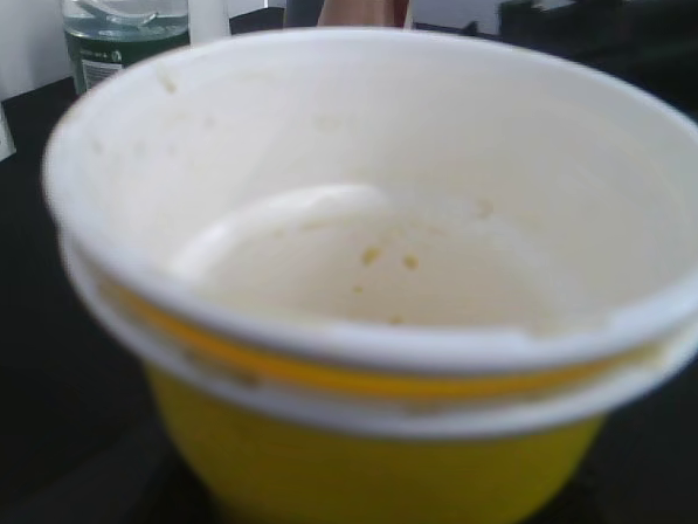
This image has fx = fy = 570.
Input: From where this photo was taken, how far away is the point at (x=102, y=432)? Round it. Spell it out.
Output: Seven inches
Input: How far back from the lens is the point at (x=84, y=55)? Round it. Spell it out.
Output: Eleven inches
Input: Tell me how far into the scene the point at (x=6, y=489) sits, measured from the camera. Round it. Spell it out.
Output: Six inches
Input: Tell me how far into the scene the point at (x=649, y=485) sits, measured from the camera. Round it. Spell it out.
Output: Seven inches
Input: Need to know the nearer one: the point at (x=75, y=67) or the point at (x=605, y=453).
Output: The point at (x=605, y=453)
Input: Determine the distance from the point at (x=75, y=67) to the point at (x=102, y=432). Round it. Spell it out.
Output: Seven inches
